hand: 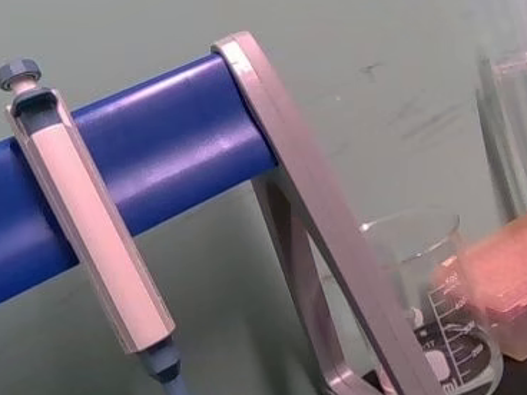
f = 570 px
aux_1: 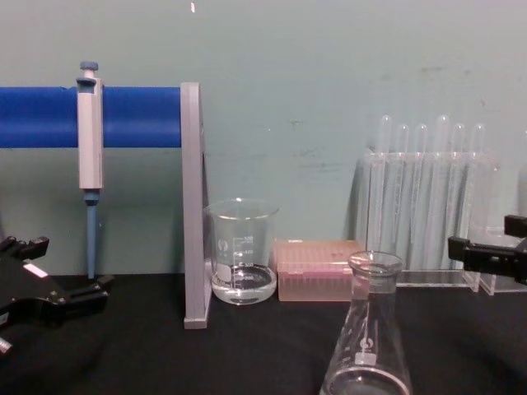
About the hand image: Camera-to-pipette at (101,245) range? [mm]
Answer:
240 mm
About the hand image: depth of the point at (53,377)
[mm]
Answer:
431 mm
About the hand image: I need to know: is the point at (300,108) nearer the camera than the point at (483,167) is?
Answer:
yes
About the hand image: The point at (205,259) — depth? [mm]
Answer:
469 mm
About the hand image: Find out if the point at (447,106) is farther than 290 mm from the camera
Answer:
yes
